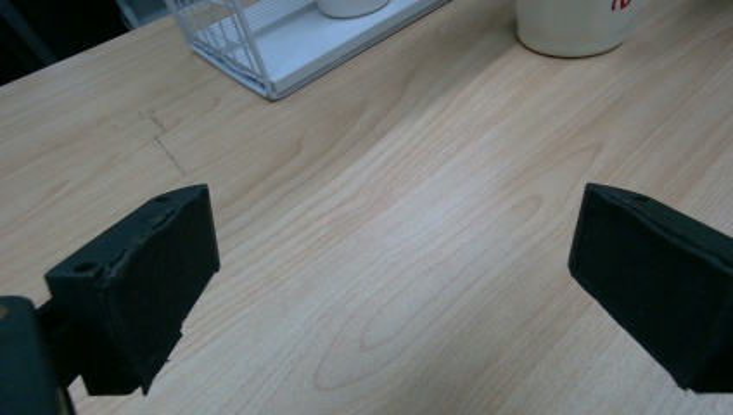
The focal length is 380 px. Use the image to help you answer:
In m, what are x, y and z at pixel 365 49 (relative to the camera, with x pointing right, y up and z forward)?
(-0.001, 0.125, 0.295)

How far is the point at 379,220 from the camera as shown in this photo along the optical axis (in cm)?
18.1

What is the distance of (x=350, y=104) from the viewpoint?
249 mm

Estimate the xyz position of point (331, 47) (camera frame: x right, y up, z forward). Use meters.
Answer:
(-0.026, 0.117, 0.273)

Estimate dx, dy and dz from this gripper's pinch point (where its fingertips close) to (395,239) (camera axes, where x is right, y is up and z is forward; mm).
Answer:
(3, -13, 61)

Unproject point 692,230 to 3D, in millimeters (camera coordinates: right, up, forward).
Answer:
(55, -4, 63)

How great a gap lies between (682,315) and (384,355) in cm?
9.6

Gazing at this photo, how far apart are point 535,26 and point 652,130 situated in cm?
10.0

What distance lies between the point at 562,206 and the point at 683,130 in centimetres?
8.2

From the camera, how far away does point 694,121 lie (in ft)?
0.620

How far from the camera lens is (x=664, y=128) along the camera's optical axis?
189 millimetres

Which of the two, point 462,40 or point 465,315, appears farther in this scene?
point 462,40

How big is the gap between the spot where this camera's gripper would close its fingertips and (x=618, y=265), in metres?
0.056

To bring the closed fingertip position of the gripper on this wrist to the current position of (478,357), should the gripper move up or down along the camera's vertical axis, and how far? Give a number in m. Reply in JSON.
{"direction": "down", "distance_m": 0.051}

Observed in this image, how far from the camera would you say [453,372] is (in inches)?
5.15

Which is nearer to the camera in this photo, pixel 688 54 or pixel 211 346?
pixel 211 346

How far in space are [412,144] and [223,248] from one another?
115 millimetres

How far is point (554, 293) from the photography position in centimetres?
14.3

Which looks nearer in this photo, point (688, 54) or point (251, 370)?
point (251, 370)

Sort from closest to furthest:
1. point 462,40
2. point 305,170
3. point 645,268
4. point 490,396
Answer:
point 645,268 → point 490,396 → point 305,170 → point 462,40

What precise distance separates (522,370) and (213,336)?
0.395 feet

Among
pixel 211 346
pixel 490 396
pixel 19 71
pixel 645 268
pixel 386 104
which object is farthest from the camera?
pixel 19 71

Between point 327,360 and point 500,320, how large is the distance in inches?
2.62

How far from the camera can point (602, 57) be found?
0.779 ft

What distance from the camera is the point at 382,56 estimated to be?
0.932 ft

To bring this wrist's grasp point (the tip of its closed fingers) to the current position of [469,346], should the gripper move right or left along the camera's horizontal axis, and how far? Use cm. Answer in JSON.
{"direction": "right", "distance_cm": 2.7}

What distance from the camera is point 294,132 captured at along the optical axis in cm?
23.9
